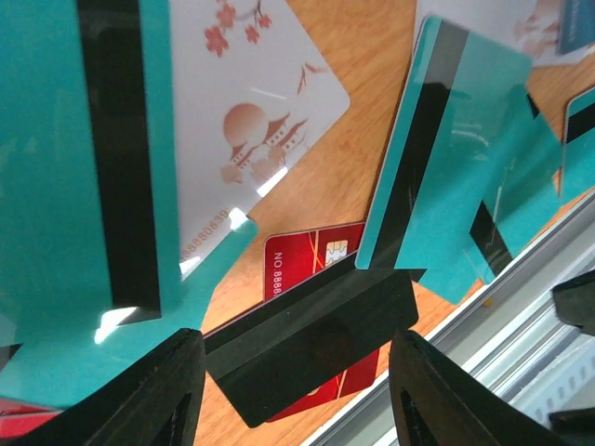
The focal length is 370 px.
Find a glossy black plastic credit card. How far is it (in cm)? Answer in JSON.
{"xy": [270, 357], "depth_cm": 13.5}
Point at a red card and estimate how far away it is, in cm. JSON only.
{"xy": [296, 255], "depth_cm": 12.3}
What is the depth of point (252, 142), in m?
0.101
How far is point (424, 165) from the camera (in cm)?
13.0
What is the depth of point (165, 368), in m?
0.074
